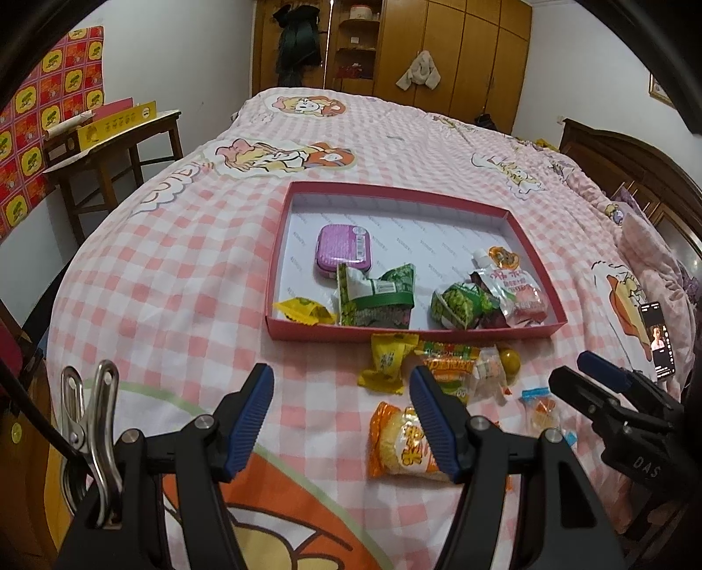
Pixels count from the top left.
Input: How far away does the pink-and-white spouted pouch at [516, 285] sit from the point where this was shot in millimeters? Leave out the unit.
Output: 213
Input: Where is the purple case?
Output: In the shallow pink-rimmed box
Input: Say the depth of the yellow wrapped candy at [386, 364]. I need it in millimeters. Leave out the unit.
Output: 172
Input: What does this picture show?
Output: It shows black robot-style grippers over a bed where colourful snack packets lie in and around a shallow box.
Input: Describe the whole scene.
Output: A bed with a pink and white checked cover fills most of a bedroom, and a shallow pink-rimmed box on it holds a purple case and several wrapped packets. More packets lie on the cover in front of the box, near black gripper jaws. Wooden wardrobes stand at the back, with a small table on the left and a dark wooden headboard on the right.
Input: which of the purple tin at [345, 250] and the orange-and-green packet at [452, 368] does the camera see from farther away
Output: purple tin
